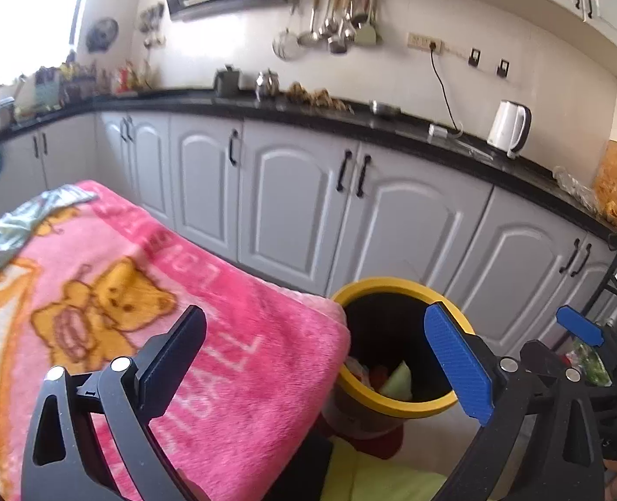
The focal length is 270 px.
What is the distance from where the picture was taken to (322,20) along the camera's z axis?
95.3 cm

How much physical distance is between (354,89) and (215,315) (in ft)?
3.922

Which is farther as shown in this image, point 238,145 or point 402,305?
point 238,145

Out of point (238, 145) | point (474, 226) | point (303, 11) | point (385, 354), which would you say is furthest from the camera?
point (303, 11)

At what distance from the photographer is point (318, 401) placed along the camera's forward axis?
0.247 meters

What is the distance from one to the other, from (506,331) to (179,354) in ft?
3.478

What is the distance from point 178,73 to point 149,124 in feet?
2.561

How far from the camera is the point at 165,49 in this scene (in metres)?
1.337

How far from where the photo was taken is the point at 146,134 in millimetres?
1021

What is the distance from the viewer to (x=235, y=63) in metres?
1.236

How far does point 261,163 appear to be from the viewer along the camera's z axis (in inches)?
33.59

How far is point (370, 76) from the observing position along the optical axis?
1.032 metres

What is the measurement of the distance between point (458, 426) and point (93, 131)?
2.218 meters

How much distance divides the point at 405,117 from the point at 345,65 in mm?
384

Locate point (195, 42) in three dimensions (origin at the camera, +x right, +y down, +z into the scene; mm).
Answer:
(-746, -1338, 1241)

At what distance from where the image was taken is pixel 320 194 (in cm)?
82.1

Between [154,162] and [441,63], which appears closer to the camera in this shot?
[441,63]

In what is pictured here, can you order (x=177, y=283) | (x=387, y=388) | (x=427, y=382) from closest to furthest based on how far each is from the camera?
(x=177, y=283)
(x=387, y=388)
(x=427, y=382)

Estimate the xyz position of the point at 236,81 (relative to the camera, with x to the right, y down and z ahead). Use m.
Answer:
(-0.397, -0.916, 1.217)

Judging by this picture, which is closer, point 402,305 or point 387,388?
point 387,388

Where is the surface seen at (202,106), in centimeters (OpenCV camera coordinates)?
(-38.9, -51.7, 81.9)

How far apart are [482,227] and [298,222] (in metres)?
0.590

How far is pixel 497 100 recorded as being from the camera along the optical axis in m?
0.835
